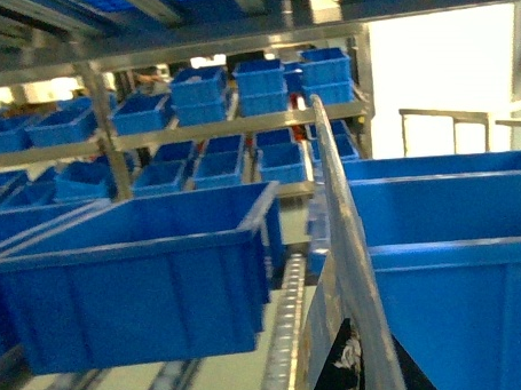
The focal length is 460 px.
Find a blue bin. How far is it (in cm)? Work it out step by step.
Pixel: (174, 279)
Edge pixels: (3, 296), (265, 267)
Size in pixels = √((265 - 3)² + (296 - 267)²) = 264 px
Actual size ≈ 33.9 cm
Distance = focal length × actual size / size in pixels = 460 × 33.9 / 264 = 59.1 cm
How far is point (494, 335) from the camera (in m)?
0.35
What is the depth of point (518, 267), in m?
0.34
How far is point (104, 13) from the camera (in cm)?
81.5
